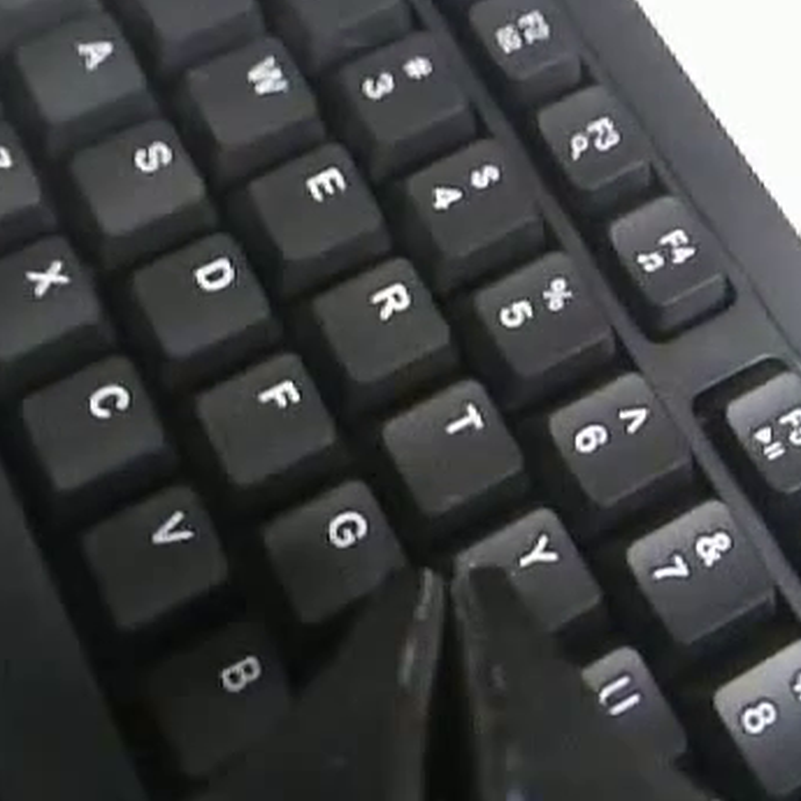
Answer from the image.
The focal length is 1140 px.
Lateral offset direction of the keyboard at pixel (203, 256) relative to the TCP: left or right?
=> left
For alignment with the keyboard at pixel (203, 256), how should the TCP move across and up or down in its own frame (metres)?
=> 0.031 m to the left, 0.038 m up
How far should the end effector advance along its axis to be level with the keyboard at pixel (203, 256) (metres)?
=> approx. 0.046 m
